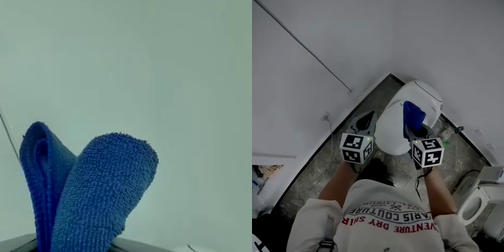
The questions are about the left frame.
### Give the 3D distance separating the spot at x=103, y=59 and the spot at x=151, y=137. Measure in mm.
~486 mm

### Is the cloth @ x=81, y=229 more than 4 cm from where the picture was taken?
yes

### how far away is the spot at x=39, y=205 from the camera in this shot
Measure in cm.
Depth: 7.4 cm.

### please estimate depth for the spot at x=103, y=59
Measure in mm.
Depth: 735 mm.

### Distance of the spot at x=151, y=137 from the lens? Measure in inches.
It's about 37.9 in away.

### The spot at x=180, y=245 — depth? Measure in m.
The depth is 0.843 m.

